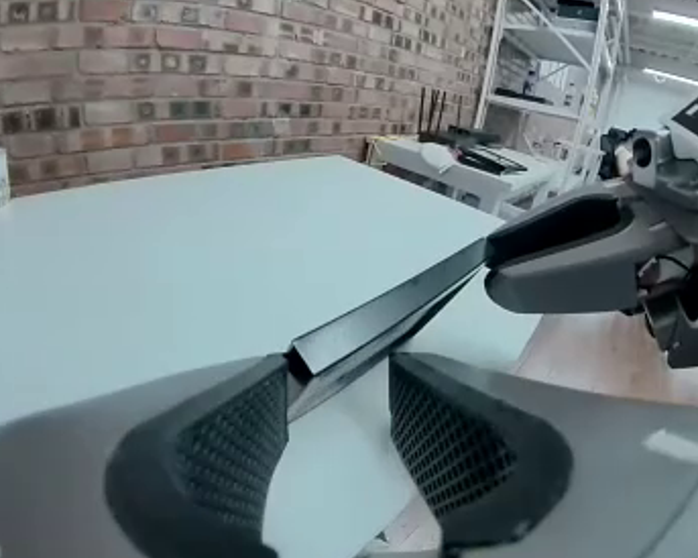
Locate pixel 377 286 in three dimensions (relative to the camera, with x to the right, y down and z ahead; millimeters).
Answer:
(30, 8, 329)

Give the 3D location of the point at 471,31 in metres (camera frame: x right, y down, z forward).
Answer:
(0.672, -1.273, 1.230)

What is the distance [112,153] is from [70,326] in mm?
628

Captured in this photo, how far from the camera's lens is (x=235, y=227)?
388 millimetres

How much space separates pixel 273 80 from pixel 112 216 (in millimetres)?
662

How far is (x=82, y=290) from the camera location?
9.50 inches

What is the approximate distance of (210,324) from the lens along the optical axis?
0.813 ft

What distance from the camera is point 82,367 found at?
0.604 feet

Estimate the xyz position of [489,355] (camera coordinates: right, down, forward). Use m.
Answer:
(0.121, 0.069, 0.260)

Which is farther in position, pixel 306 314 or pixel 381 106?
pixel 381 106

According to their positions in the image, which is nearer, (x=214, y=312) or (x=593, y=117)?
(x=214, y=312)

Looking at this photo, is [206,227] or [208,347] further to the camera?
[206,227]

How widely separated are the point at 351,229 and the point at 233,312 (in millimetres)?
222

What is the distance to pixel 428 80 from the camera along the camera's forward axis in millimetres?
1211

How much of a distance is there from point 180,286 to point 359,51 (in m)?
1.04

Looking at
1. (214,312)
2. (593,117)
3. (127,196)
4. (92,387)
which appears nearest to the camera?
(92,387)

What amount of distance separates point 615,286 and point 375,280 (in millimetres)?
237

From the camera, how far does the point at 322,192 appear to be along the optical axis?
0.54 m

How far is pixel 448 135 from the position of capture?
1163 mm

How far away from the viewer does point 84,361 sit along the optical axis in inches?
7.39

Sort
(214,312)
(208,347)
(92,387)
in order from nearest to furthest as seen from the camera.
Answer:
(92,387), (208,347), (214,312)

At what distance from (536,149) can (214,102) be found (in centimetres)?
265.3

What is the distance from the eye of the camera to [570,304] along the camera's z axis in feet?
0.45
